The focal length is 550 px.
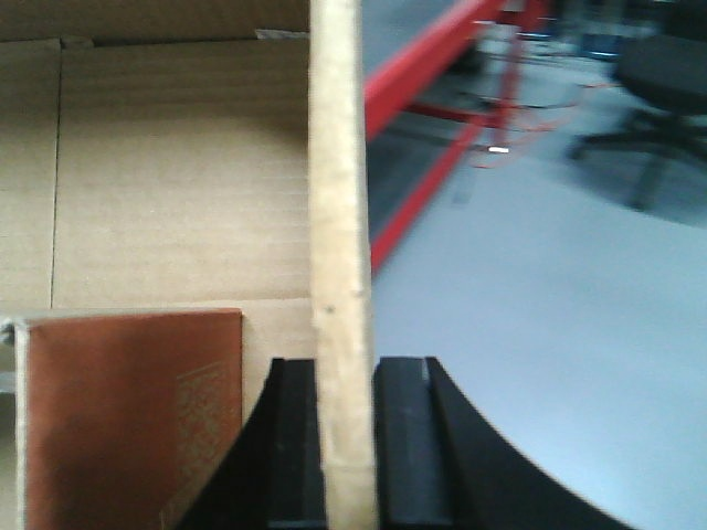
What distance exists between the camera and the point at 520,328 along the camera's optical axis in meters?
1.285

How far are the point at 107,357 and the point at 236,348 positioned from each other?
0.092 meters

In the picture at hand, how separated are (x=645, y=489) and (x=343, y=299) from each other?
3.925ft

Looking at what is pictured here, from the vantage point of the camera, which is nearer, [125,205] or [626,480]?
[125,205]

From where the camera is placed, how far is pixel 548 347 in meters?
1.244

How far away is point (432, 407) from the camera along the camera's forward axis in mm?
91

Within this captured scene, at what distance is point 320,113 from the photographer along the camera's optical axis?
0.297 ft

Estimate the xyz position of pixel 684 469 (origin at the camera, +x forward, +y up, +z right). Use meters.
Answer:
(1.059, -0.432, 0.642)

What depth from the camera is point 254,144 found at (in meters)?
0.272

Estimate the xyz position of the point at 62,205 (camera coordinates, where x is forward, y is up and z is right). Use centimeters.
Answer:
(28.2, 2.1, -14.9)

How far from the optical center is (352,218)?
0.286ft

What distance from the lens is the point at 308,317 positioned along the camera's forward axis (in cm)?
26.6

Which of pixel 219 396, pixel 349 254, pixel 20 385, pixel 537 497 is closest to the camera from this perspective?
pixel 537 497

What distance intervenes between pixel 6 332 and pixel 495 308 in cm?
129.1

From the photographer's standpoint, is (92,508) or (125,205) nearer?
(92,508)

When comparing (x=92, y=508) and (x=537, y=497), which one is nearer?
(x=537, y=497)

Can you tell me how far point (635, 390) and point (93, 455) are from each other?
4.021 feet

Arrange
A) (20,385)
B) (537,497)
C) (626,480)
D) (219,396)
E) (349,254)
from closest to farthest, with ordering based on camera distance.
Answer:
(537,497), (349,254), (20,385), (219,396), (626,480)

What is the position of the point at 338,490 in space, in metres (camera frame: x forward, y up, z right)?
(0.079, -0.035, -0.002)

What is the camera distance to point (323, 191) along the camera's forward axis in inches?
3.51

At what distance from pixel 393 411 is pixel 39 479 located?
0.347 feet

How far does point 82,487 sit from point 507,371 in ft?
3.761

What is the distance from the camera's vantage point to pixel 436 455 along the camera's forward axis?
0.082 metres
